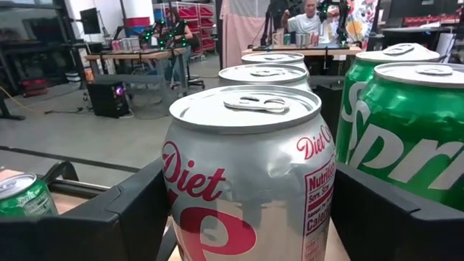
| TCP vertical move in camera frame for the silver can located at (287, 75) | up |
| the silver can located at (287, 75) left/right of gripper | right |
| the silver can located at (287, 75) depth along approach from the fingertips (centimetres) | 4.9 |
